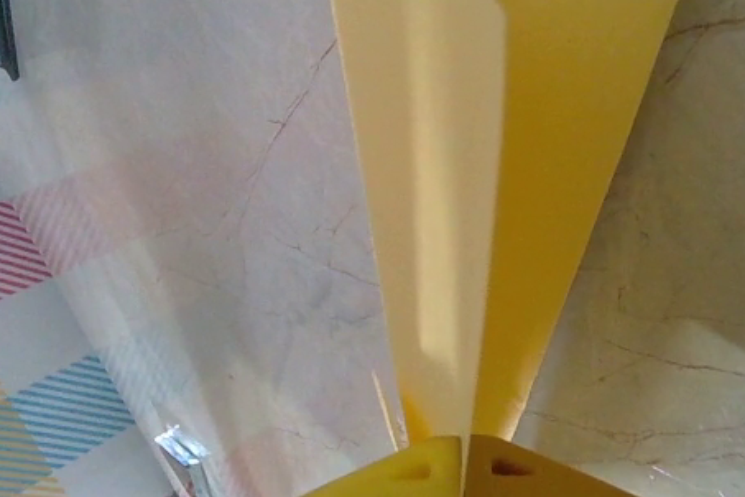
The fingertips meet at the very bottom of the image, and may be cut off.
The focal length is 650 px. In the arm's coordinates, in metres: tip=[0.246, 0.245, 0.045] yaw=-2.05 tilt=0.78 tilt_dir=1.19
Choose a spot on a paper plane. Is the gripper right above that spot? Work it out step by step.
Paper plane: pixel (492, 162)
Spot straight below the gripper: (601, 354)
Offset right in the picture ~ -0.008 m
Offset up in the picture ~ 0.041 m
Picture right, in the arm's axes = (cos(yaw), sin(yaw)) = (cos(-2.05), sin(-2.05)) = (-0.461, -0.887)
Picture up, in the arm's axes = (-sin(yaw), cos(yaw)) = (0.887, -0.461)
Move = offset right * picture right + offset up * picture up = -0.008 * (-0.461, -0.887) + 0.041 * (0.887, -0.461) = (0.040, -0.012) m
Goal = tip + move = (0.246, 0.245) + (0.040, -0.012) = (0.286, 0.233) m
Distance to move = sqrt(0.040**2 + (-0.012)**2) = 0.042 m
Lined up (within 0.02 m)? 0.042 >= 0.02, so no
